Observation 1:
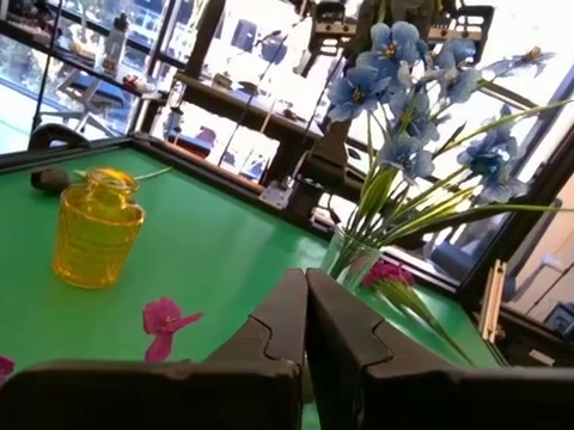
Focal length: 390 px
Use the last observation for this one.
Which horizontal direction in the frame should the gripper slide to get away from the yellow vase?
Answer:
Right
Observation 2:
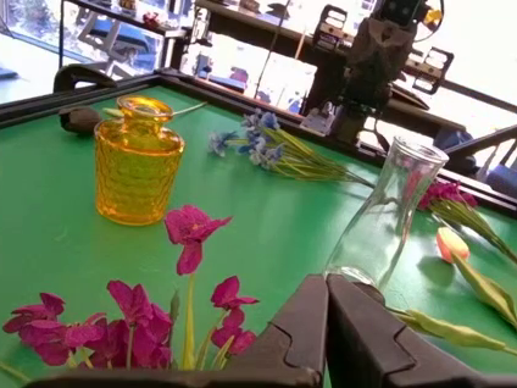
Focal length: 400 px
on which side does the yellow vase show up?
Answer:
Left
